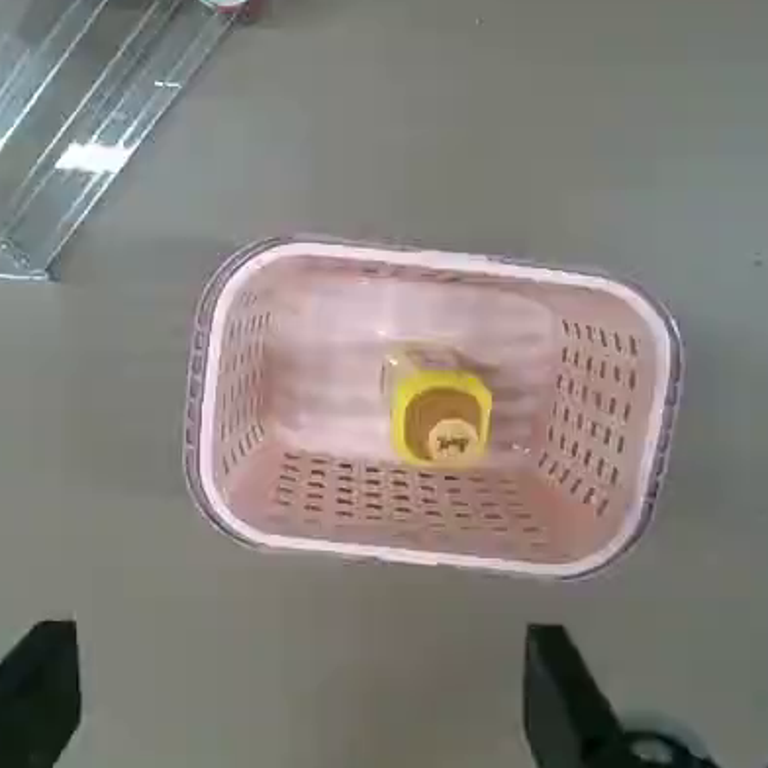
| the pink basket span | 29.9cm. |
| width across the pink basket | 19.7cm. |
